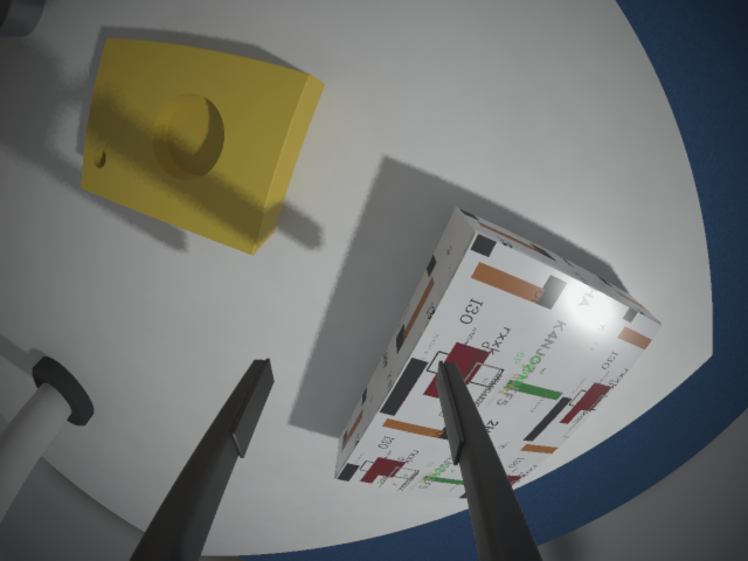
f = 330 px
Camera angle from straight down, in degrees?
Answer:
27°
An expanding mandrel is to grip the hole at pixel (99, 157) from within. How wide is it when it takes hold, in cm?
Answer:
1.0 centimetres
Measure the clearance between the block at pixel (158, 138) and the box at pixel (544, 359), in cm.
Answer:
8.0 centimetres
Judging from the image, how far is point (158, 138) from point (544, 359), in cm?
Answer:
21.4 centimetres
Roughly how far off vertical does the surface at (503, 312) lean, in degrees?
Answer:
90°
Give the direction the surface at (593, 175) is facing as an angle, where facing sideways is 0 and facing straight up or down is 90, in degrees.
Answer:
90°
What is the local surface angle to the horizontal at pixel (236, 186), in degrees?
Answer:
0°
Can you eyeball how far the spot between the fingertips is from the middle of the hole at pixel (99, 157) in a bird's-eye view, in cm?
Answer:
15.6 centimetres
